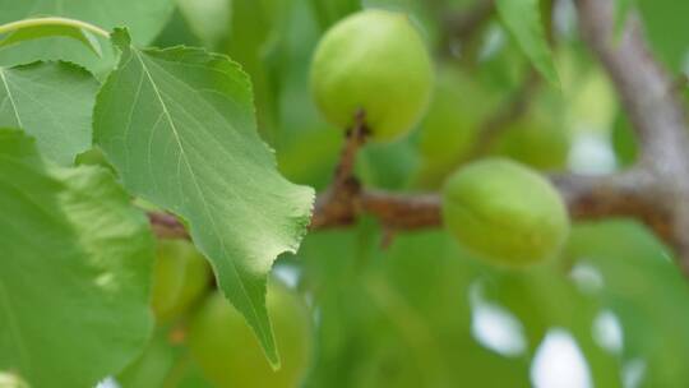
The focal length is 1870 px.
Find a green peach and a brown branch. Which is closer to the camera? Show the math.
Green peach: pixel (373, 73), depth ≈ 48.7 cm
Brown branch: pixel (430, 207), depth ≈ 54.4 cm
Depths: 48.7 < 54.4
Closer: green peach
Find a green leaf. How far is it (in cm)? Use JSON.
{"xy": [204, 164], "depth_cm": 40.8}
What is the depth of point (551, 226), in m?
0.513
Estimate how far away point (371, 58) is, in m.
0.485
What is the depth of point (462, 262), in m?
0.703
